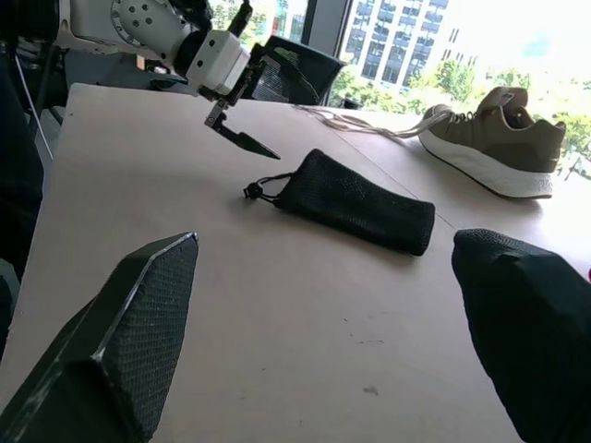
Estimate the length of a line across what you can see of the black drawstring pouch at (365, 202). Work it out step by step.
True size ≈ 16.7 cm
Edges: (285, 174), (432, 226)
Size in the image = sqrt((432 - 285)^2 + (226 - 174)^2) = 156 px
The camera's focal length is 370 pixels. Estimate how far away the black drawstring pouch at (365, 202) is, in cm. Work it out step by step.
Distance = focal length * true size / size in the image = 370 * 16.7 / 156 = 39.6 cm
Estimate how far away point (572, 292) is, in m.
0.07
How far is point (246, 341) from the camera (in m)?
0.21
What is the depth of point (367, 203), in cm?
36.9
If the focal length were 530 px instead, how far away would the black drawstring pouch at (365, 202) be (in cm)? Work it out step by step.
Distance = focal length * true size / size in the image = 530 * 16.7 / 156 = 56.7 cm
